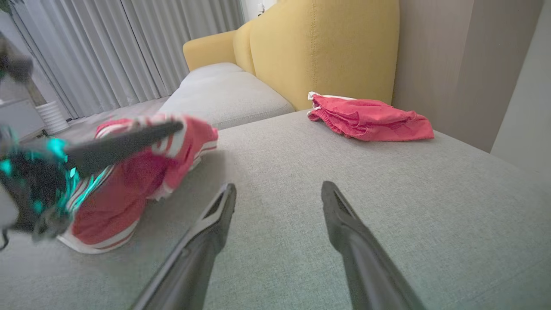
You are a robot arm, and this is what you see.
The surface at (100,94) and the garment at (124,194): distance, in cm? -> Best guess: 410 cm.
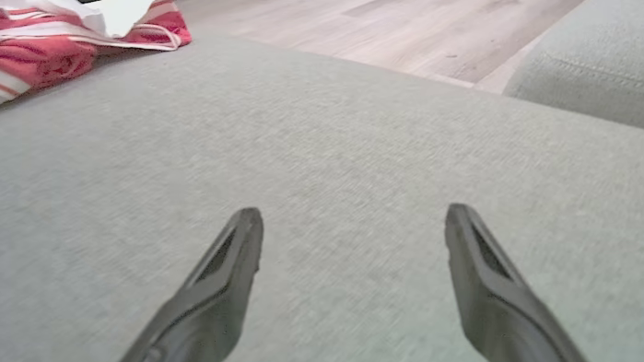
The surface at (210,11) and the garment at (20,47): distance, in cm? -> Best guess: 172 cm.
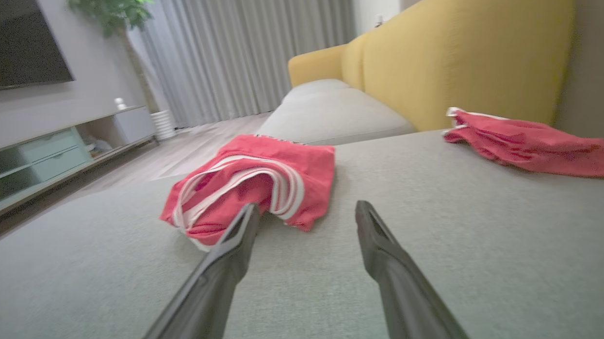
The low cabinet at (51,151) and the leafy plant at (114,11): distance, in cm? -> Best guess: 189 cm.
